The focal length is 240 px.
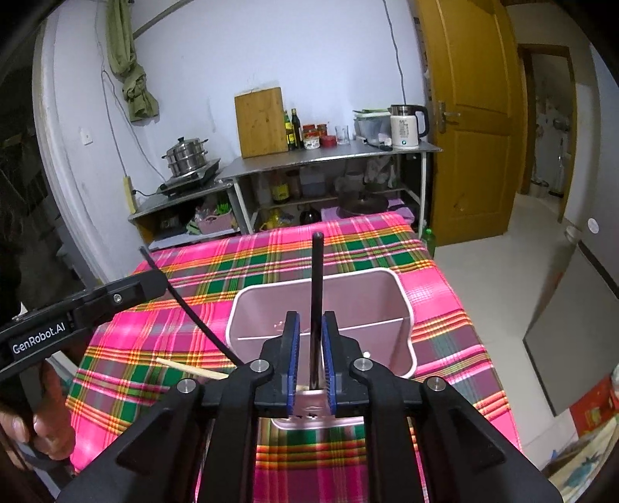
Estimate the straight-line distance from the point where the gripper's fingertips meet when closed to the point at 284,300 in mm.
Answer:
105

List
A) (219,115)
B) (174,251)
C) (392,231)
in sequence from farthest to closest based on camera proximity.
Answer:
1. (219,115)
2. (174,251)
3. (392,231)

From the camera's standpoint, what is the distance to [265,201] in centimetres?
151.8

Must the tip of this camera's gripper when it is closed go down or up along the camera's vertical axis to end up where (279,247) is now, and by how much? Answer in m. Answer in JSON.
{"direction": "up", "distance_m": 0.065}

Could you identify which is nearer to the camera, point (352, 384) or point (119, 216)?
point (352, 384)

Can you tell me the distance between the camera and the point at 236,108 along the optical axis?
4.174 ft

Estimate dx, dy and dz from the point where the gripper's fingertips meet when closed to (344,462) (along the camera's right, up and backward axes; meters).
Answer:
(0.037, -0.177, -0.053)

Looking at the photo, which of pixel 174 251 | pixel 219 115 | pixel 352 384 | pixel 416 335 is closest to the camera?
pixel 352 384

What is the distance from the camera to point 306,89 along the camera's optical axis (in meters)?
1.235

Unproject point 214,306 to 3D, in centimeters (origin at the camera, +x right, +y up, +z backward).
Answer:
(-17.2, -8.4, -40.8)

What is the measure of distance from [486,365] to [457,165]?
1.366 metres

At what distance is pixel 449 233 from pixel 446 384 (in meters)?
1.694

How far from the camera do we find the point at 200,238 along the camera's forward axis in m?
1.300

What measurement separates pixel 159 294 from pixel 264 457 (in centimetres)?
21.5

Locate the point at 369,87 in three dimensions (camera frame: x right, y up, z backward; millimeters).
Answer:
(401, 1129, -1217)

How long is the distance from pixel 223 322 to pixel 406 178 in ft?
4.781

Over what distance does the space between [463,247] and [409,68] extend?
4.395 ft

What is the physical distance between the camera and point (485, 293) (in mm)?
1125

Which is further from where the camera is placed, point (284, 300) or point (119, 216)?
point (119, 216)

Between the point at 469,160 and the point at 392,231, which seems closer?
the point at 392,231

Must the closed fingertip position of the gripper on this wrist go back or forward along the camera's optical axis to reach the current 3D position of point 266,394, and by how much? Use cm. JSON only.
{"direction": "back", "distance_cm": 6.0}

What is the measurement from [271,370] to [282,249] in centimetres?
45.6

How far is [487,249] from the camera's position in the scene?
1414mm

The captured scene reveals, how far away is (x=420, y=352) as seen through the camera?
0.272 m

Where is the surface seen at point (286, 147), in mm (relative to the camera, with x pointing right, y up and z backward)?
(-134, 705, -1378)

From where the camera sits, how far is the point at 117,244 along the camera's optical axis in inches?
41.98

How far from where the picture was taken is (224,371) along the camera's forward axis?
0.297 metres
